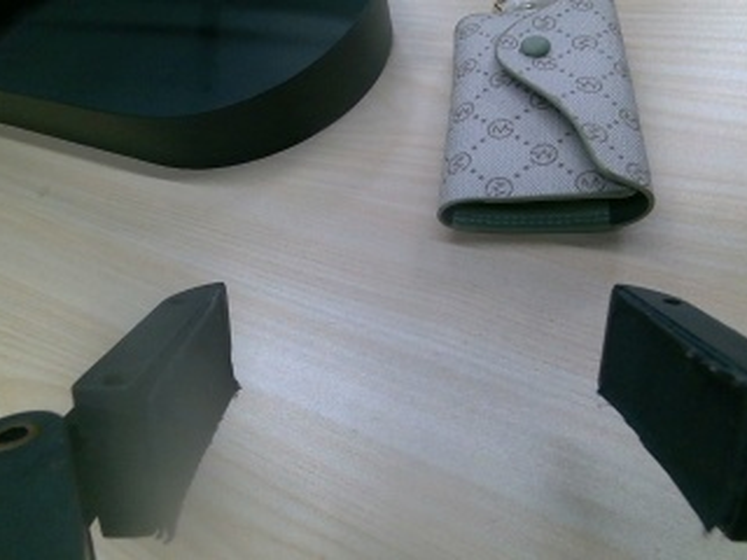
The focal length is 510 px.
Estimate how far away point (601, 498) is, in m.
0.126
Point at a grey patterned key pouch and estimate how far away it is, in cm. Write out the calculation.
Pixel: (545, 166)
Endpoints: (451, 115), (636, 115)
Size in pixels = 636 − 451 = 185 px
True size ≈ 5.9 cm
Distance = focal length × true size ÷ size in pixels = 510 × 5.9 ÷ 185 = 16.3 cm
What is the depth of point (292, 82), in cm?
19.6
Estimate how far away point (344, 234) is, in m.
0.187
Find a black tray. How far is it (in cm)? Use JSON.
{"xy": [176, 82], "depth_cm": 26.1}
